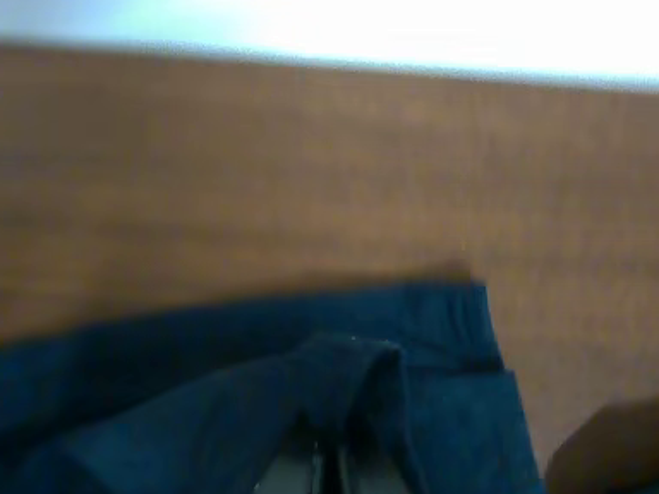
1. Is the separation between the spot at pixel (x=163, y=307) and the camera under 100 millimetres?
no
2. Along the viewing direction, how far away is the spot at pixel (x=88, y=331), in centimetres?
28.9 centimetres
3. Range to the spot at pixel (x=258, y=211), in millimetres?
308 millimetres
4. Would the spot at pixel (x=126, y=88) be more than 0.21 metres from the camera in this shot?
yes
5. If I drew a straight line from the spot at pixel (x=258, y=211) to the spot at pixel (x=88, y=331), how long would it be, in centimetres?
10.9 centimetres
